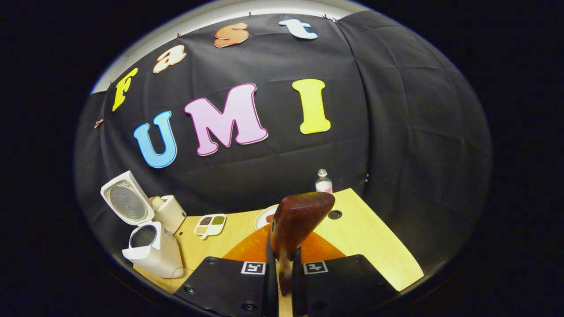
Of the point at (262, 192) and the point at (304, 210), which one is farther from the camera? the point at (262, 192)
camera to the spoon seen at (299, 220) distance pls 6.6 centimeters
The point at (268, 244) is how far from the camera? 9.3 centimeters
If I'm looking through this camera, how far away is the point at (238, 175)? 66.0 centimeters
How far away from the viewer does the point at (227, 104) sit? 55.4 centimeters
Give me the range from the camera to the point at (322, 68). 58.0 centimeters
Depth estimate for the point at (289, 87), please. 58.5 centimeters
